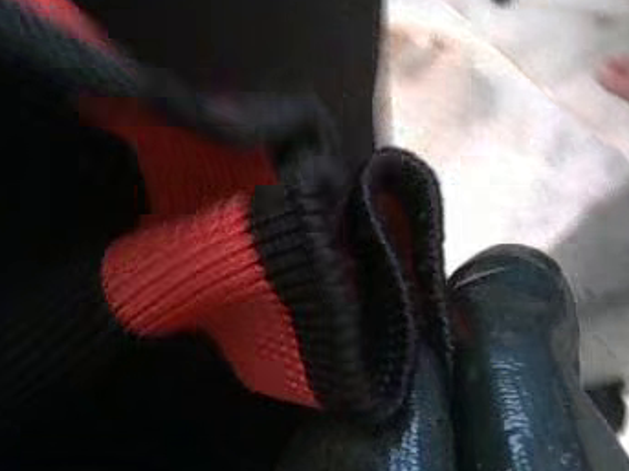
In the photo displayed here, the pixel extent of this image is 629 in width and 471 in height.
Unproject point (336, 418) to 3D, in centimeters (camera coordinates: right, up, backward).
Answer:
(0.2, -1.6, -6.2)

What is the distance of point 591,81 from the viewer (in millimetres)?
987

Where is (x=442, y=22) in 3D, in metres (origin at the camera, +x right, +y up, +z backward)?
(0.183, 0.297, -1.031)

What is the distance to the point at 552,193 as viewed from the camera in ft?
3.024

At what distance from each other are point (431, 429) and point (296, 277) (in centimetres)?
1.7

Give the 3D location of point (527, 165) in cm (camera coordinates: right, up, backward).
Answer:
(27.9, 9.0, -93.6)

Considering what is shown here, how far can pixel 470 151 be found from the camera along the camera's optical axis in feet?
3.106

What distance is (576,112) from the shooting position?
963 millimetres

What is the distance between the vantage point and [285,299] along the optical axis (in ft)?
0.198

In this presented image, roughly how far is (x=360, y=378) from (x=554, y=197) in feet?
2.996

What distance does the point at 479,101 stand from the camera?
976mm

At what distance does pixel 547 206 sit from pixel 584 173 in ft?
0.225

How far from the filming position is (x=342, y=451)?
0.059m

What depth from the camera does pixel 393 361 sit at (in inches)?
2.47

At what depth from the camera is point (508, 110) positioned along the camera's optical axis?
0.968m
